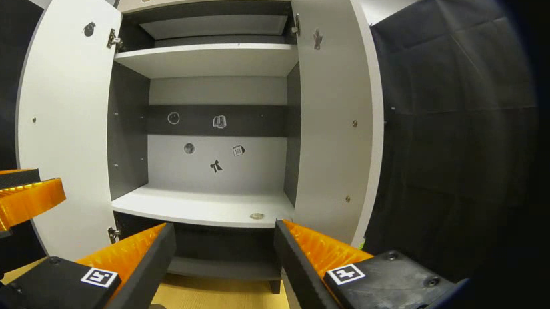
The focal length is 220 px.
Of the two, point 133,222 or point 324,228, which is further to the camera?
point 133,222

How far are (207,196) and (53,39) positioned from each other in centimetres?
61.3

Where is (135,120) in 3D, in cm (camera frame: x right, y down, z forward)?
(-43.2, -11.2, 54.4)

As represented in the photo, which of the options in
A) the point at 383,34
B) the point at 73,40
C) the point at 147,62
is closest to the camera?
the point at 73,40

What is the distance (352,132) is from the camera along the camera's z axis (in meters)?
0.232

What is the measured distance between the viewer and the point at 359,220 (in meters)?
0.197

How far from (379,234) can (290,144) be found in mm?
856

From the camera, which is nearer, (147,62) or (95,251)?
(95,251)

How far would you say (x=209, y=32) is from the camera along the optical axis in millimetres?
600

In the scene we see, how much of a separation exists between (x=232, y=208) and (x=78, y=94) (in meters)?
0.480

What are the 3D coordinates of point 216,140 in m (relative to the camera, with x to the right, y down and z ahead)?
(-0.200, -0.052, 0.703)

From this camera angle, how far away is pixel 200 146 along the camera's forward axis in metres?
0.697

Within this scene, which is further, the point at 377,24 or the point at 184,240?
the point at 377,24

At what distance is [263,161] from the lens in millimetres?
739

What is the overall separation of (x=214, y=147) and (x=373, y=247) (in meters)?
1.088

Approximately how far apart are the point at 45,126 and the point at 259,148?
63.0 centimetres

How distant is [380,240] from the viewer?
3.270 ft

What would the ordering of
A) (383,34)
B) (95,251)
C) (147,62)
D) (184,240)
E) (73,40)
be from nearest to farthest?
(73,40)
(95,251)
(147,62)
(184,240)
(383,34)

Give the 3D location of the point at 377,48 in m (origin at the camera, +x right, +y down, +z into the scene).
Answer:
(0.648, -0.652, 0.992)

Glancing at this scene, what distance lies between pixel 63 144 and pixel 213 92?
0.525m

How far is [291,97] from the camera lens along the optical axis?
2.118ft

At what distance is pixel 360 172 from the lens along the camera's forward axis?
0.211 metres

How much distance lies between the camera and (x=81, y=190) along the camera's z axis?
295mm
